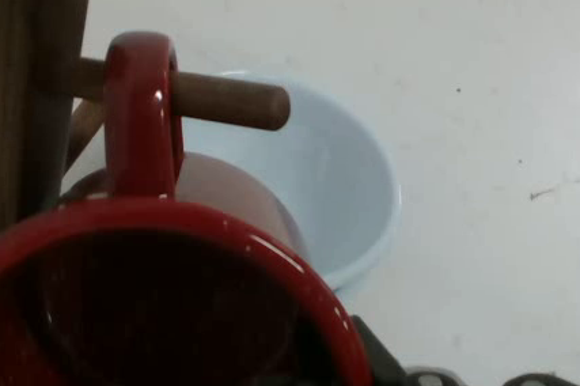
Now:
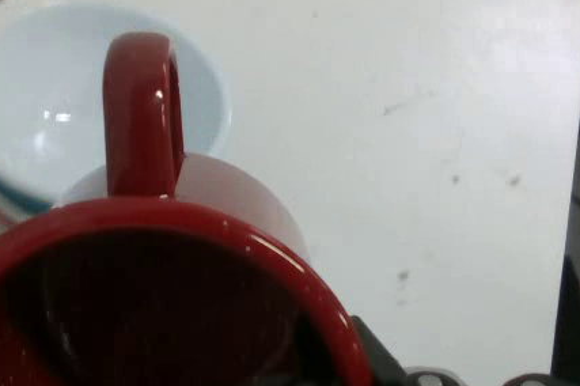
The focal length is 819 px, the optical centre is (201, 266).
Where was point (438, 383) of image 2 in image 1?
on the gripper
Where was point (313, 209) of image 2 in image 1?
[457, 296]
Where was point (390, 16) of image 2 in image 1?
[535, 97]
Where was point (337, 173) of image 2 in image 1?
[482, 258]
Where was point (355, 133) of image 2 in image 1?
[500, 217]
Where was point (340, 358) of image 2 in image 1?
on the gripper
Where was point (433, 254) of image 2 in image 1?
out of view
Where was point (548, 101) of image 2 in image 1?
out of view
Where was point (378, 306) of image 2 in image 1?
out of view
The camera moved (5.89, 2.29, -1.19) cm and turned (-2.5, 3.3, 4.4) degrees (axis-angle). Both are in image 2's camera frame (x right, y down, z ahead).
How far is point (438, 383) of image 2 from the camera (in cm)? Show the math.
Same point in image 1: it moves with the camera, so can't triangulate
Estimated depth ≈ 15.2 cm
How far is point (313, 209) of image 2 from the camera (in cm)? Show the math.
Same point in image 1: (457, 296)
Lens distortion: small
With the camera's turn undone = (457, 296) rotated by (2.5, -3.3, -4.4) degrees = (406, 242)
Disparity in x = 406 − 313 = 93 px
Pixels from centre = 406 − 201 = 205 px
Depth = (focal length × move right − pixels from centre × move ahead) / disparity = (819 × 5.89 − 205 × (-1.19)) / 93 = (4823.91 − (-243.95)) / 93 = 5067.86 / 93 = 54.5 cm
